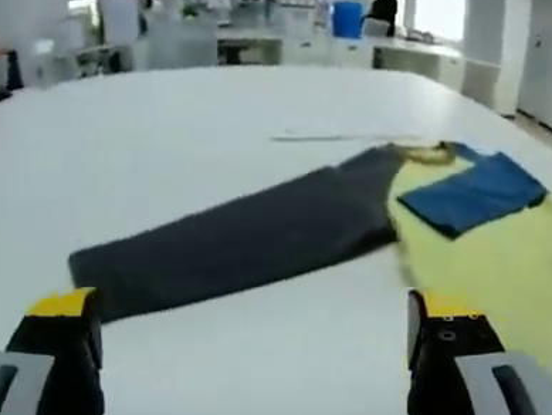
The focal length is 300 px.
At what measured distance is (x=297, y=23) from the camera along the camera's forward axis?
205.5cm

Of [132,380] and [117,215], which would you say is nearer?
[132,380]

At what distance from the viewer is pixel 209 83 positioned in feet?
2.465

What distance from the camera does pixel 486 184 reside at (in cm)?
36.9

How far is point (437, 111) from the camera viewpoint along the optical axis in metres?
0.659

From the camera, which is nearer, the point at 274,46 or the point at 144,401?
the point at 144,401

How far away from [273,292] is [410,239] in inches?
5.84

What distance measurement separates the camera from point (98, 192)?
0.325 metres

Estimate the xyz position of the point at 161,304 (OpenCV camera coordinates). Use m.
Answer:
(-0.087, 0.078, 0.214)

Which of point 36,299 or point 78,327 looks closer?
point 78,327

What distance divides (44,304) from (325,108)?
1.973 ft

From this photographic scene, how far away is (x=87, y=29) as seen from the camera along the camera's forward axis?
1735 millimetres

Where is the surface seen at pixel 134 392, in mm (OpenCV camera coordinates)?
(-87, 124, 153)

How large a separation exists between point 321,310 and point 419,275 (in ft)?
0.314

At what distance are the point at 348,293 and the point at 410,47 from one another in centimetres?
305.2

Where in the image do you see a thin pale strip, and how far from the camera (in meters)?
(318, 135), 0.481 meters

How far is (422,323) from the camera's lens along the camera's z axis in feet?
0.285

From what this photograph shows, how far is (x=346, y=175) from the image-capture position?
0.378 metres
